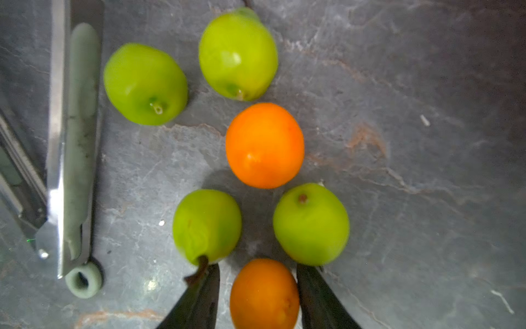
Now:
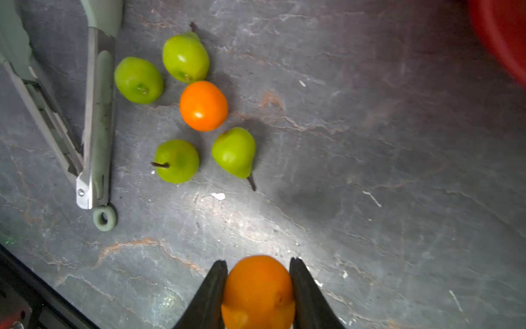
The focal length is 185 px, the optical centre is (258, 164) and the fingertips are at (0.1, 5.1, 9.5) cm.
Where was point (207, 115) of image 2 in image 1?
[272, 164]
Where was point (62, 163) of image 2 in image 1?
[11, 200]
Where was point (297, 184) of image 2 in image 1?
[390, 268]
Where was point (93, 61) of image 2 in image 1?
[62, 42]
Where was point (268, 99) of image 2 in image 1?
[363, 137]
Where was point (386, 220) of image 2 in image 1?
out of view
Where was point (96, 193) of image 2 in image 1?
[69, 254]
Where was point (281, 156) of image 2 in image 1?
[371, 226]
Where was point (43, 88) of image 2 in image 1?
out of view
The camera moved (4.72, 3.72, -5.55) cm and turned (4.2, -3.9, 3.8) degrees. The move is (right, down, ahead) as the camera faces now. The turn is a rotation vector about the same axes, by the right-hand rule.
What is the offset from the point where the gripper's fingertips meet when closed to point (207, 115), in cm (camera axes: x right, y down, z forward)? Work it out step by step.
Match in image 1: (272, 164)
Lens distortion: small
With the camera's turn undone = (272, 164) rotated by (-4.2, 3.9, -3.8) degrees = (285, 176)
Parallax in x = 285 - 207 = 78 px
Pixels from centre = 285 - 258 = 27 px
Depth = (focal length * move right - pixels from centre * move ahead) / parallax = (185 * 4.72 - 27 * (-5.55)) / 78 = (873.2 - (-149.85)) / 78 = 1023.05 / 78 = 13.1 cm
Right of the camera ≈ -3.6 cm
Down from the camera ≈ -3.2 cm
From the fingertips = (right, down, depth) - fingertips = (-3.6, -3.2, 13.1) - (0.1, 5.1, 9.5) = (-3.7, -8.3, 3.6) cm
Between the fingers? no
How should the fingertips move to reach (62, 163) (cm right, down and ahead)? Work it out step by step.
Match in image 1: (11, 200)
Lens distortion: small
With the camera's turn undone = (11, 200) rotated by (-4.2, 3.9, -3.8) degrees = (42, 226)
Parallax in y = 226 - 163 = 63 px
Pixels from centre = 226 - 164 = 62 px
Depth = (focal length * move down - pixels from centre * move ahead) / parallax = (185 * 3.72 - 62 * (-5.55)) / 63 = (688.2 - (-344.1)) / 63 = 1032.3 / 63 = 16.4 cm
Right of the camera = (x - centre x) * depth / focal length = (62 - 258) * 16.4 / 185 = -17.4 cm
Down from the camera = (y - centre y) * depth / focal length = (163 - 164) * 16.4 / 185 = -0.1 cm
From the fingertips = (right, down, depth) - fingertips = (-17.4, -0.1, 16.4) - (0.1, 5.1, 9.5) = (-17.5, -5.2, 6.9) cm
Between the fingers? no
